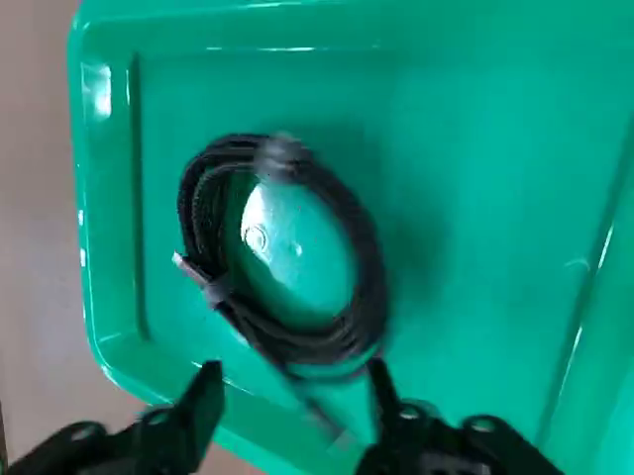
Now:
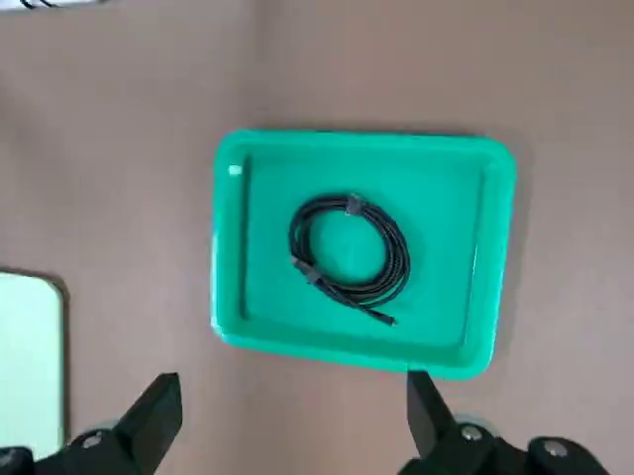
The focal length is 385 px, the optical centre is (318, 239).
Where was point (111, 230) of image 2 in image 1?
[5, 171]
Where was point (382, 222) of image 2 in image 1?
[343, 205]
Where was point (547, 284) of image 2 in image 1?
out of view
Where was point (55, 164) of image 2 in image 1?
out of view
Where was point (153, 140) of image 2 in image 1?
[28, 28]
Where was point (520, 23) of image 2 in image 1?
out of view
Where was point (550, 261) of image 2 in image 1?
out of view
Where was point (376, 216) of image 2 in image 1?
[334, 189]
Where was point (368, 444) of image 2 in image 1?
out of view
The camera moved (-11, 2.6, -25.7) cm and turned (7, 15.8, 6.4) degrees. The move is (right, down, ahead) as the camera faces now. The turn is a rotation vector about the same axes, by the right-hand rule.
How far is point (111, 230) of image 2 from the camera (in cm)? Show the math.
Match in image 1: (5, 171)
Lens distortion: small
Without the rotation = (5, 171) rotated by (-7, -15.8, -6.4) degrees = (-230, 258)
Shift in x = -230 - 111 = -341 px
Pixels from centre = -230 - 318 = -548 px
Depth = (focal length * move right - pixels from centre * move ahead) / shift = (385 * (-11) - (-548) * (-25.7)) / (-341) = (-4235 - 14083.6) / (-341) = -18318.6 / (-341) = 53.7 cm
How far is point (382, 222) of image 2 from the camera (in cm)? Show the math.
Match in image 1: (343, 205)
Lens distortion: small
Without the rotation = (343, 205) rotated by (-7, -15.8, -6.4) degrees = (234, 256)
Shift in x = 234 - 382 = -148 px
Pixels from centre = 234 - 318 = -84 px
Depth = (focal length * move right - pixels from centre * move ahead) / shift = (385 * (-11) - (-84) * (-25.7)) / (-148) = (-4235 - 2158.8) / (-148) = -6393.8 / (-148) = 43.2 cm
